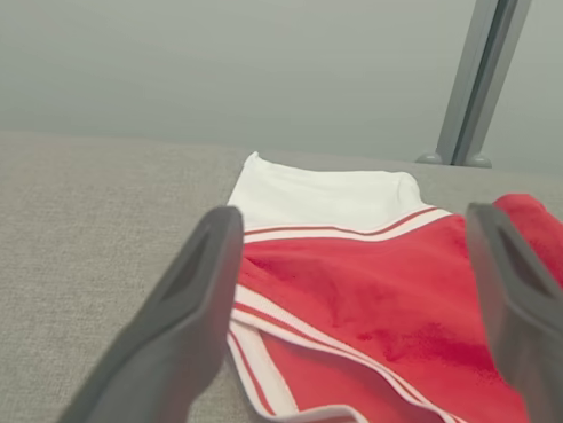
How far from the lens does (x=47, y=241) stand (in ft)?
1.02

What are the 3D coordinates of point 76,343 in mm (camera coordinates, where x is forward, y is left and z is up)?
(254, 85, -55)

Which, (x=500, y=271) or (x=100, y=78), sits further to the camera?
(x=100, y=78)

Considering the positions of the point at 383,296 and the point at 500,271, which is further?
the point at 383,296

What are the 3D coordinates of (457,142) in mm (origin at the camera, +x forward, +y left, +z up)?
(751, -242, 95)

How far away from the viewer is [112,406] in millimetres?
70

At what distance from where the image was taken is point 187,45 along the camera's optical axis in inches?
25.82

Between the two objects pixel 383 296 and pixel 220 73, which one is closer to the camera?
pixel 383 296

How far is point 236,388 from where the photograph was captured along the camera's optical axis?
0.24 m

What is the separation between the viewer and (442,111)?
72.1 centimetres

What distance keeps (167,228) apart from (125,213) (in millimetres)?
29

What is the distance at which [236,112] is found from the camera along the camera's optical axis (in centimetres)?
70.5

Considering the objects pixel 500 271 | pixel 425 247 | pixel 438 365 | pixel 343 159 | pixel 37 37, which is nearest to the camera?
pixel 500 271

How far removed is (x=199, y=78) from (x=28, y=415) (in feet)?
1.67

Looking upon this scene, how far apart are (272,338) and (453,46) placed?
0.54m

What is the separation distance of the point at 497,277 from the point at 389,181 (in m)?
0.32

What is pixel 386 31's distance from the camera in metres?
0.66

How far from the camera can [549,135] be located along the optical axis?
2.458 ft

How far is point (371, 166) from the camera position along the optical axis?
441 millimetres

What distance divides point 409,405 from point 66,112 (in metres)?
0.60

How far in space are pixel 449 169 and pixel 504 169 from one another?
0.37 m

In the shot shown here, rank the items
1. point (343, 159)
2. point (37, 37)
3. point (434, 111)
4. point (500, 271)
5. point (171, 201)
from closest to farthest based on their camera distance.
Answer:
point (500, 271) → point (171, 201) → point (343, 159) → point (37, 37) → point (434, 111)

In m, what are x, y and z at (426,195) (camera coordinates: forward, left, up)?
(0.399, -0.105, 0.012)
